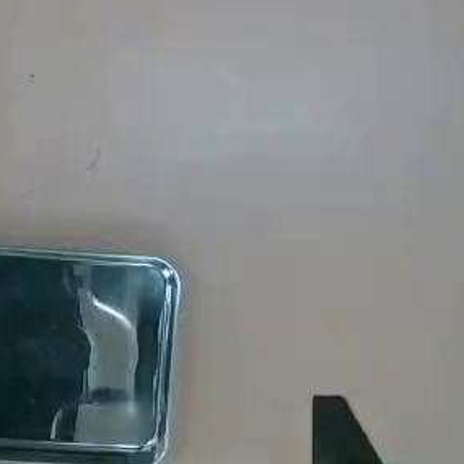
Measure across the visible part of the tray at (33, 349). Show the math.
Physical span ≈ 20.3 cm
Edge pixels: (23, 462), (38, 249)
Span in pixels = √((38 − 23)² + (462 − 249)²) = 214 px
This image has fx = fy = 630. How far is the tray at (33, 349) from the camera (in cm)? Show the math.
Depth = focal length × physical span ÷ span in pixels = 630 × 20.3 ÷ 214 = 59.8 cm
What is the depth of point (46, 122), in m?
0.594
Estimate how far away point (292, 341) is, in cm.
61.1
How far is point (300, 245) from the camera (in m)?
0.608
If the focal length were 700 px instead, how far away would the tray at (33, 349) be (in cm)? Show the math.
Depth = focal length × physical span ÷ span in pixels = 700 × 20.3 ÷ 214 = 66.4 cm
